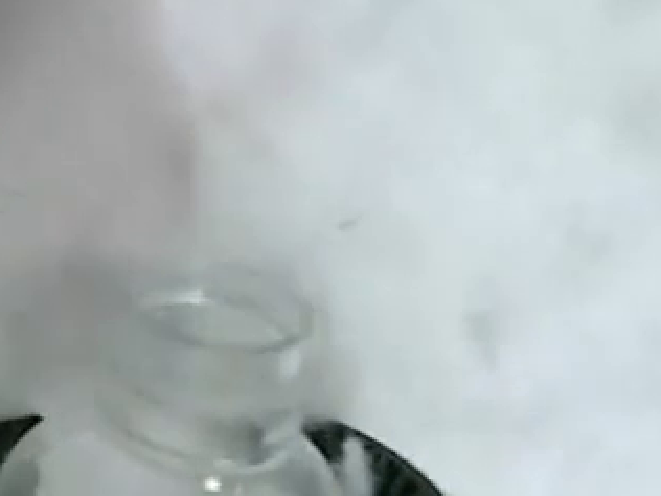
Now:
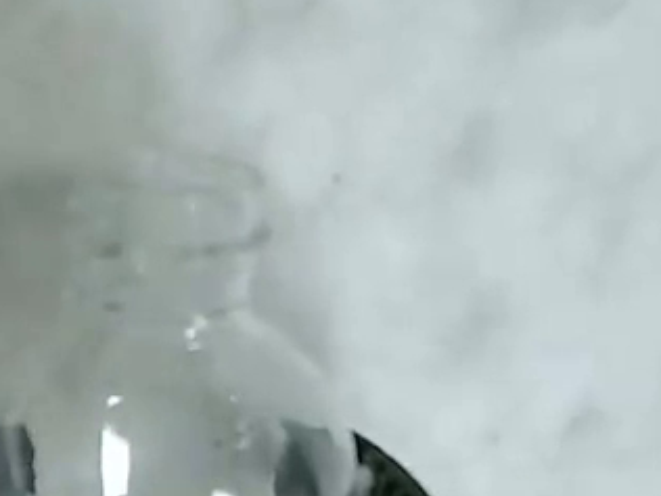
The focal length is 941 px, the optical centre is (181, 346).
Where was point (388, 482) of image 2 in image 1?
on the gripper
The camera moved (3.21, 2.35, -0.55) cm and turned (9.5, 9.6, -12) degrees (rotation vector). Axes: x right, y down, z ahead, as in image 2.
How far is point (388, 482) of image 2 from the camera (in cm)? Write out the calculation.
Match in image 1: it moves with the camera, so can't triangulate
Depth ≈ 11.5 cm
